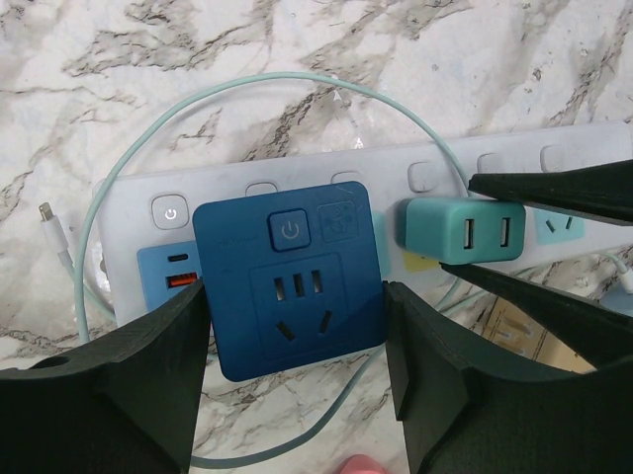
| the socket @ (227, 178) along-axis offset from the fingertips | 5.6 centimeters. |
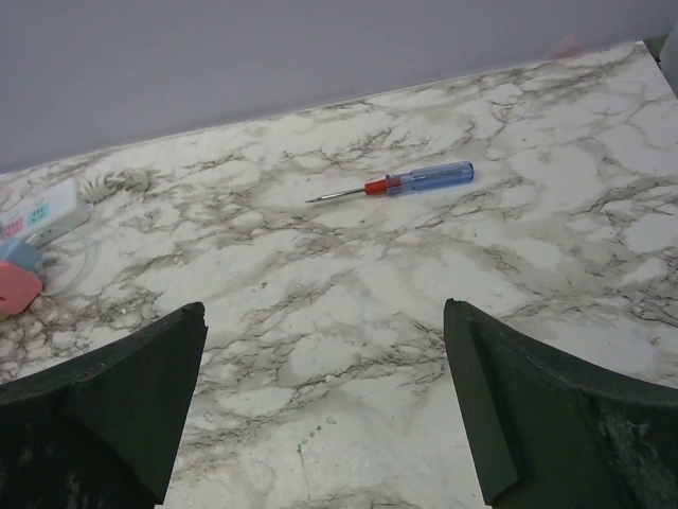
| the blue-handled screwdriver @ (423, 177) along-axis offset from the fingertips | 28.4 centimeters. |
